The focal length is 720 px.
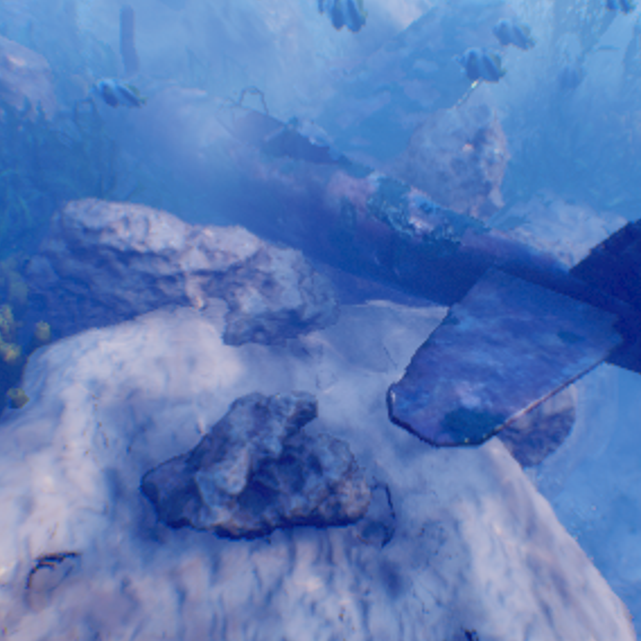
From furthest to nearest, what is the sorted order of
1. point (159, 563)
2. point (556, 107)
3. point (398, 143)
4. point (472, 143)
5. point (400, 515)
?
1. point (556, 107)
2. point (398, 143)
3. point (472, 143)
4. point (400, 515)
5. point (159, 563)

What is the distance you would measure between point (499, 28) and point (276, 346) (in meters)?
6.87

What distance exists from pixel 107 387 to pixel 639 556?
11.6 m

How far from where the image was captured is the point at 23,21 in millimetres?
17036

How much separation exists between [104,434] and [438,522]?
302cm

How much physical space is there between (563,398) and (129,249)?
4946 millimetres

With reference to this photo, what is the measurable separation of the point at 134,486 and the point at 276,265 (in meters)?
3.01

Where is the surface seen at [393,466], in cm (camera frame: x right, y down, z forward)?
(72, 137, 673)

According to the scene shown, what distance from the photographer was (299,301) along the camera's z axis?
8.29 meters

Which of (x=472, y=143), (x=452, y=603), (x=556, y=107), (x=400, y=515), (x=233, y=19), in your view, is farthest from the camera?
(x=233, y=19)

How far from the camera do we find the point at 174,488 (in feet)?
19.5

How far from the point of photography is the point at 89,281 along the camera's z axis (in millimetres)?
8176

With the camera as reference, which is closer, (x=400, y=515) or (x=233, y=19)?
(x=400, y=515)

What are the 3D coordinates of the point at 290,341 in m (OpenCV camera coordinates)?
(-0.30, 0.25, 8.40)

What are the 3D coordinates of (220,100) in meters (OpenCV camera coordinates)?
(-1.39, -3.19, 10.77)

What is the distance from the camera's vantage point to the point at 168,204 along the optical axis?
432 inches

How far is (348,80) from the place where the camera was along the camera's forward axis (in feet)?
42.9

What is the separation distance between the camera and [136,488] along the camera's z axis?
629 cm

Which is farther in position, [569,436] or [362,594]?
[569,436]

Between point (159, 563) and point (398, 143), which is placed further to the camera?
point (398, 143)

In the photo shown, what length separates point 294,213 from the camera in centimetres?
917

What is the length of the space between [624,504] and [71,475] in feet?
39.8

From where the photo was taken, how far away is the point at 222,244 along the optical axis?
27.1 feet
